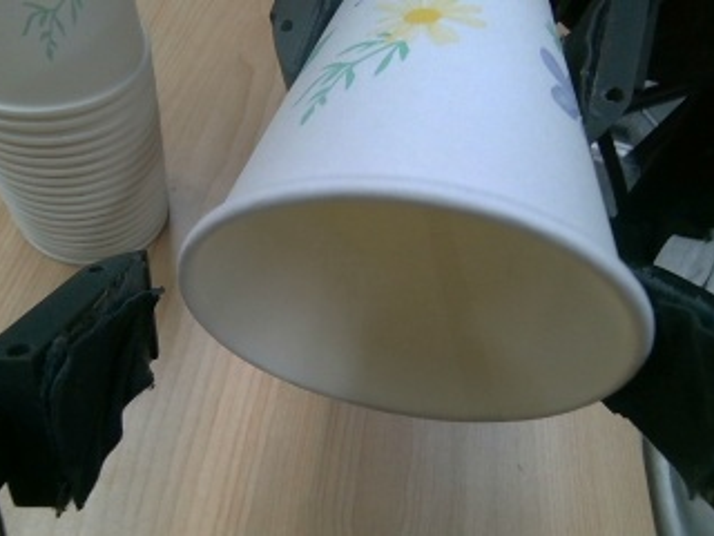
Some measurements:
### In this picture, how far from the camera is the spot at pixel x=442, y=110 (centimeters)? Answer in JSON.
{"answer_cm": 6.8}

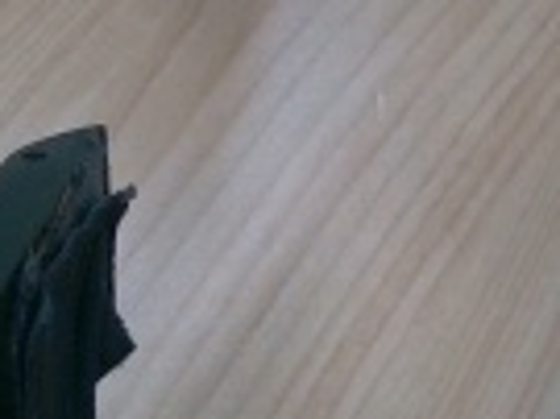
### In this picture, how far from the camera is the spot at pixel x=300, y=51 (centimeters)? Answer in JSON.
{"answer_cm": 19.5}

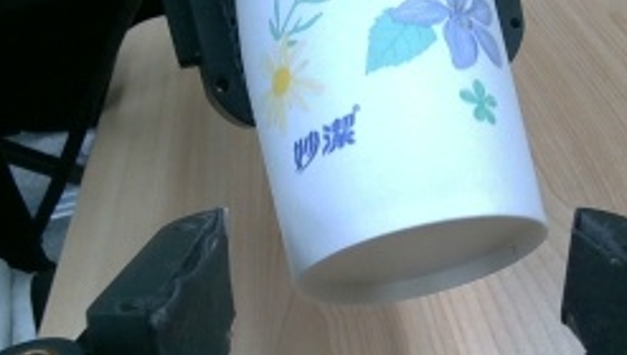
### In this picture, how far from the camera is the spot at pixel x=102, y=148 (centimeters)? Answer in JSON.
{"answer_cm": 37.1}

